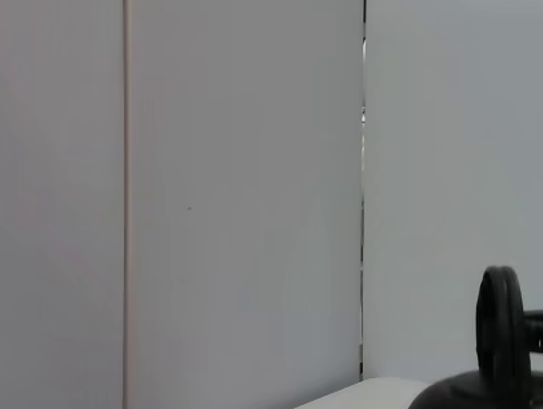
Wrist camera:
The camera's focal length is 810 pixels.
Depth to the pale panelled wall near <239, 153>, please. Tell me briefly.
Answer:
The pale panelled wall near <239, 153> appears at a camera distance of 29.9 inches.
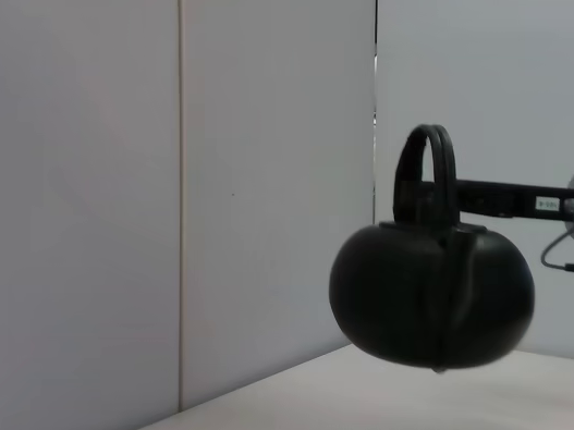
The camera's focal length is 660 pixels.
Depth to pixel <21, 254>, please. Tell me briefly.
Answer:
Pixel <21, 254> appears at a camera distance of 20.3 inches.
